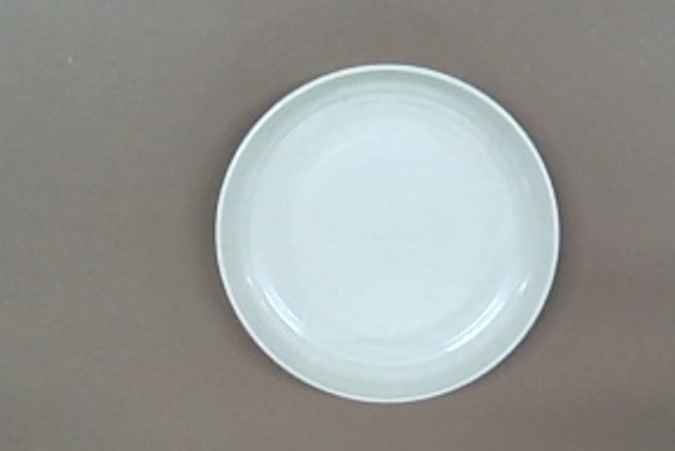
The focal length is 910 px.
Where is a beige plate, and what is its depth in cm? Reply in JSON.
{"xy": [388, 232], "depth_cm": 54.4}
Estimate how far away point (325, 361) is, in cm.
55.7
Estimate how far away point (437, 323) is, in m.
0.561
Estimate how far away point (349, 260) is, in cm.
54.8
